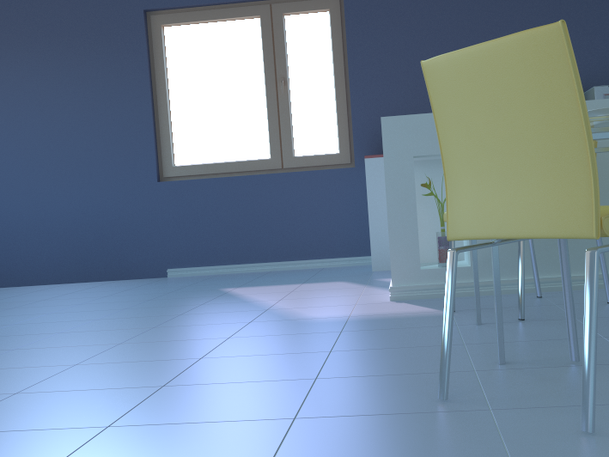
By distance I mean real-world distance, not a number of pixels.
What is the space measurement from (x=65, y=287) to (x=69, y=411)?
3.94 m

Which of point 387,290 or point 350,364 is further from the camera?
point 387,290

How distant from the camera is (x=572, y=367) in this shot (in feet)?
5.82

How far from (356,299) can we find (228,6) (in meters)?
3.06

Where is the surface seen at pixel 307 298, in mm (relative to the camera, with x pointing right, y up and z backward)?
(13, -336, -3647)

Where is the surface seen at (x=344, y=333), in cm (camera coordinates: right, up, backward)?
(13, -35, -252)

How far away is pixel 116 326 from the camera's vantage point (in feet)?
10.3

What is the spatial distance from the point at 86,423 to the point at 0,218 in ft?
15.4

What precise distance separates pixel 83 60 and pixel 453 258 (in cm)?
481

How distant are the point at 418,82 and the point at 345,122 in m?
0.59

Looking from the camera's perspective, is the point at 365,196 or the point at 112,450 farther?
the point at 365,196

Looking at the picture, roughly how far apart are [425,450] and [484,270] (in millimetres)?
2092

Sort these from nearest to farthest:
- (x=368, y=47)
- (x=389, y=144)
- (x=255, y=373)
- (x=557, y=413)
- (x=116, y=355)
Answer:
(x=557, y=413) → (x=255, y=373) → (x=116, y=355) → (x=389, y=144) → (x=368, y=47)

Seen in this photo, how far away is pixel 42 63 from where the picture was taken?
19.1 ft

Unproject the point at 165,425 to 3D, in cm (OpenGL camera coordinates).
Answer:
(-28, -40, -155)

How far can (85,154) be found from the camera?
579 cm

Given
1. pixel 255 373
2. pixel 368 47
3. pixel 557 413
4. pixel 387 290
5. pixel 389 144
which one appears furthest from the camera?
pixel 368 47

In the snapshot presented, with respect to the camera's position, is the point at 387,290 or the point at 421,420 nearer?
the point at 421,420

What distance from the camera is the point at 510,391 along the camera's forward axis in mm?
1598

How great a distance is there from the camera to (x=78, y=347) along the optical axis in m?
2.67

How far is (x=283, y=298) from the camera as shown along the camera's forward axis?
3.72 meters

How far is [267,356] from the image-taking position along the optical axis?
2.23 m

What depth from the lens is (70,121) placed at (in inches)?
228
